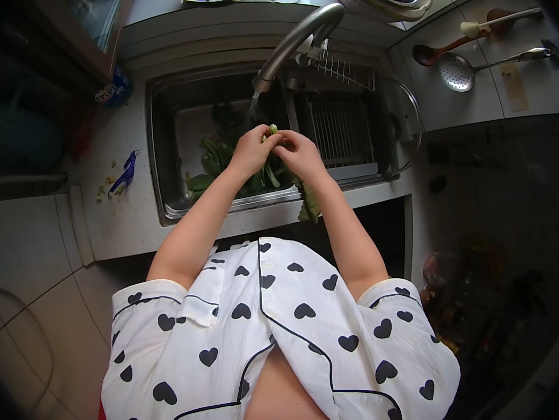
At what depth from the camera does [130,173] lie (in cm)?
44.9

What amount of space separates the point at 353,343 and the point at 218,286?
186 mm

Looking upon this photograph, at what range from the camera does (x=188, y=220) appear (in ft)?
1.02

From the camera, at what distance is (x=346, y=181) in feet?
2.11

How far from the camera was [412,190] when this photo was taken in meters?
0.67

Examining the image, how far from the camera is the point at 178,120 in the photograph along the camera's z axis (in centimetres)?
63.7

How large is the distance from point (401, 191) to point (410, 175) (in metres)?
0.09

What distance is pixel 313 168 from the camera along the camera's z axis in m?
0.37

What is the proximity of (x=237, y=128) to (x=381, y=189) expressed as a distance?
0.53 meters

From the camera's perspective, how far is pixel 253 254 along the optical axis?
34.1 centimetres

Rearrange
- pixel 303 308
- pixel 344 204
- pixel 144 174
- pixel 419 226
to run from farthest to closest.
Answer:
pixel 419 226 → pixel 144 174 → pixel 344 204 → pixel 303 308

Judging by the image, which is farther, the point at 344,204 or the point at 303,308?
the point at 344,204

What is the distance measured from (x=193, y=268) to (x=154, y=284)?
7.3cm

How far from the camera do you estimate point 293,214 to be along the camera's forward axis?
576mm

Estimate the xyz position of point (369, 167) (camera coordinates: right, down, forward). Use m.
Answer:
(0.298, -0.138, 0.659)

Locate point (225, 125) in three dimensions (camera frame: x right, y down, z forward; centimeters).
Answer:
(-18.8, -29.0, 68.7)

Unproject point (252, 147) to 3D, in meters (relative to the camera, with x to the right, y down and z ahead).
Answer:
(-0.048, -0.111, 0.365)

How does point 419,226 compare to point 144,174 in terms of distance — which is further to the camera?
point 419,226

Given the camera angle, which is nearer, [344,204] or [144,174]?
[344,204]

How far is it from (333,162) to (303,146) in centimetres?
35.4

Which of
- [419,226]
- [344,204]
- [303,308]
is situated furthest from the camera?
[419,226]

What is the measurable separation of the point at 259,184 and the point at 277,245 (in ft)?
1.17

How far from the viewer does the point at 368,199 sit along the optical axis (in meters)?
0.62
